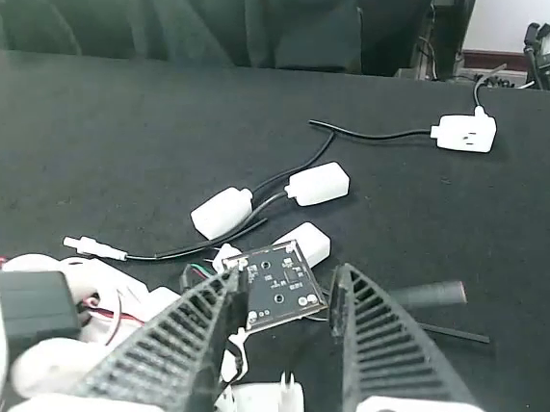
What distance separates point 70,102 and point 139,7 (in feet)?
0.517

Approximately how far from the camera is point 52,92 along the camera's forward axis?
57.8 centimetres

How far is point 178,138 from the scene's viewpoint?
1.591ft

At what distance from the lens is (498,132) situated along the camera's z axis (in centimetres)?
43.0

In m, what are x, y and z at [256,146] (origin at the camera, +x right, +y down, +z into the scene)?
(-0.019, -0.062, 0.459)

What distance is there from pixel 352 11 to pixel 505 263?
0.370 metres

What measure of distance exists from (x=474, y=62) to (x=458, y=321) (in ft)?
5.609

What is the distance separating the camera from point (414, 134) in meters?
0.440

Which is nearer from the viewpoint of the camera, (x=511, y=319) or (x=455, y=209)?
(x=511, y=319)

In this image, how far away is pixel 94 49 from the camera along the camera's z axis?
0.664 metres

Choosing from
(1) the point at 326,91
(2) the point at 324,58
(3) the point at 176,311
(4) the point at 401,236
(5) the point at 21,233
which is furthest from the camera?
(2) the point at 324,58

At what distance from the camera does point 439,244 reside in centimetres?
35.0

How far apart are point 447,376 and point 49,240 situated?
0.395 metres

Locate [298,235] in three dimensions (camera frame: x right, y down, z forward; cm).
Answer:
(1.9, 2.4, 35.1)

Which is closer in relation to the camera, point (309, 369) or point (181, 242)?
point (309, 369)

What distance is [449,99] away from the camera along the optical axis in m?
0.471

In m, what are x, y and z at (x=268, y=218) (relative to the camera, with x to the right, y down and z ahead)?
(-0.006, 0.012, 0.389)

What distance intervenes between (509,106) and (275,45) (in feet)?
0.979

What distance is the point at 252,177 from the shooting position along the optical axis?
0.428 m

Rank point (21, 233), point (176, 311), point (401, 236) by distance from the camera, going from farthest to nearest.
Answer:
1. point (21, 233)
2. point (401, 236)
3. point (176, 311)

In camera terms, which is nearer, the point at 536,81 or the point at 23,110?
the point at 23,110

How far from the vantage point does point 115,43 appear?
64.6 cm

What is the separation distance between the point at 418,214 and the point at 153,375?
12.71 inches
